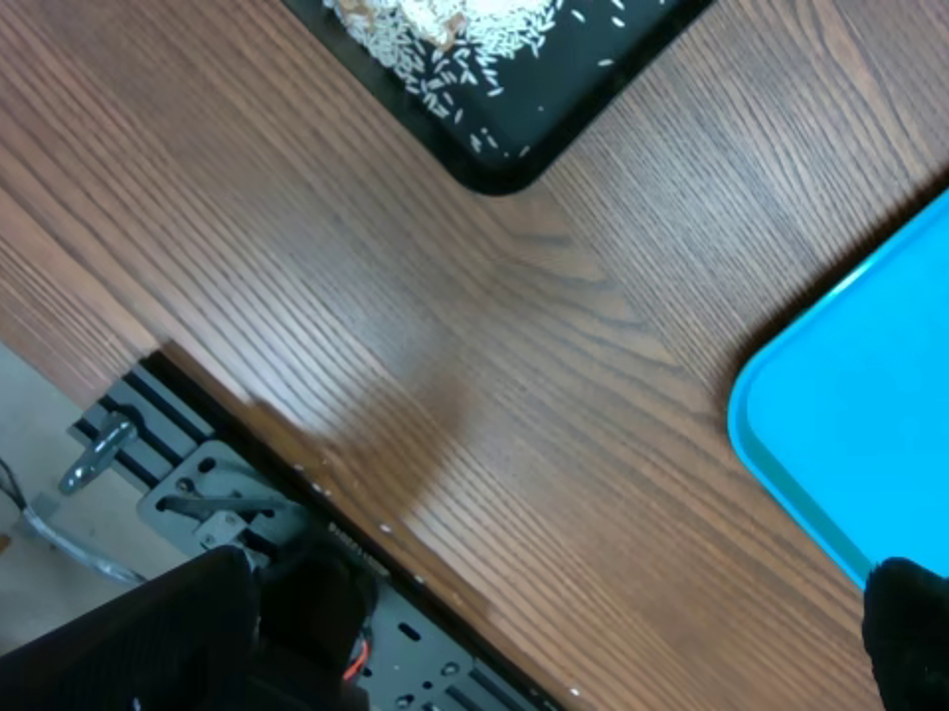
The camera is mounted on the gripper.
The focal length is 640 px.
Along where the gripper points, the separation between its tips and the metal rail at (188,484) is 20.0 cm.
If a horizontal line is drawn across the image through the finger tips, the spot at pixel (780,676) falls below it.
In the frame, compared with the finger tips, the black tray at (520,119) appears higher.
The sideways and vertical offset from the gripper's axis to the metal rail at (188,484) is 19.8 cm to the left and 13.5 cm down.
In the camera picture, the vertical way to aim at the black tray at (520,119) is up.
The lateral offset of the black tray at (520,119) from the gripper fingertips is 2.1 cm to the left.
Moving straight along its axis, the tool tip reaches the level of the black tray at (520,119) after 25.5 cm.
